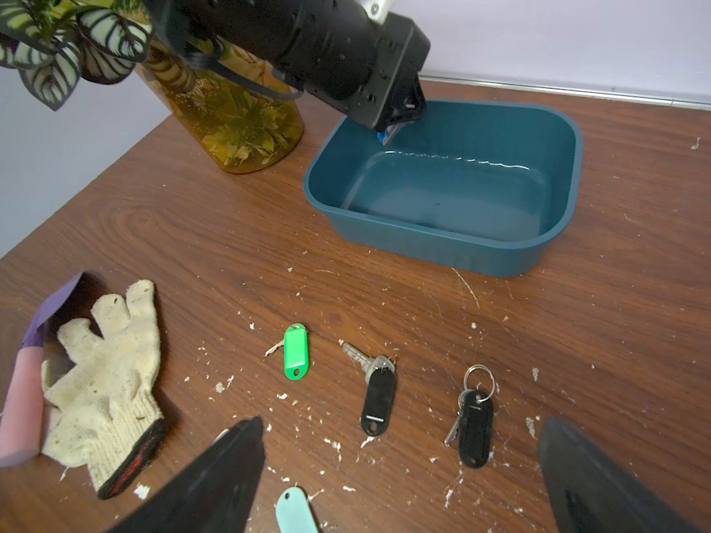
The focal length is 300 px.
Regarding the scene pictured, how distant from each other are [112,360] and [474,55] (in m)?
0.59

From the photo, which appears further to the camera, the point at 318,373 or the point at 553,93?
the point at 553,93

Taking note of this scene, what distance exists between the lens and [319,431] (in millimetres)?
252

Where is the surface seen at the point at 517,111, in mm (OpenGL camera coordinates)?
(167, 148, -291)

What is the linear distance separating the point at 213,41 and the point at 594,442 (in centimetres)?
34.8

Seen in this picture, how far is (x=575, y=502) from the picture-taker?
72 millimetres

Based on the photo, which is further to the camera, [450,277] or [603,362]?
[450,277]

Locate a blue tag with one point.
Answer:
[385, 137]

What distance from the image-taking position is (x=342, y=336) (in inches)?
11.47

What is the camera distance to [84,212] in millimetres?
552

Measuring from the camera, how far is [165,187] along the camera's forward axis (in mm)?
529

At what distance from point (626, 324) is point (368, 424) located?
22.4 cm

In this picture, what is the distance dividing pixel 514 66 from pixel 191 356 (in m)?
0.54

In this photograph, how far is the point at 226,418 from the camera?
0.28m

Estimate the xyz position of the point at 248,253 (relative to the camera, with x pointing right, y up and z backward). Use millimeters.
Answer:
(-131, 15, -390)

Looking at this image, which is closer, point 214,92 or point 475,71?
point 214,92

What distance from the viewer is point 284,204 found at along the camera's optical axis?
421 millimetres

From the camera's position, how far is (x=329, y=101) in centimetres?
23.2

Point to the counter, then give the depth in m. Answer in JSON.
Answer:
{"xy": [642, 323], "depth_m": 0.219}
